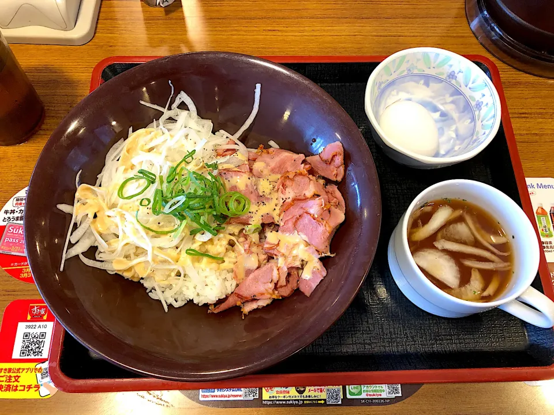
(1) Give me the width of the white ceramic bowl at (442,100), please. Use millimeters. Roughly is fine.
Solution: 111
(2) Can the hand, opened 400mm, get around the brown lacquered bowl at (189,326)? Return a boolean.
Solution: true
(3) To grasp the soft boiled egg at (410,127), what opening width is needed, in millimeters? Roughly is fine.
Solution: 37
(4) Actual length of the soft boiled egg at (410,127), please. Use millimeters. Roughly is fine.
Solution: 53
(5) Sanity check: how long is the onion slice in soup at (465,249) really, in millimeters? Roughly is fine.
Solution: 52
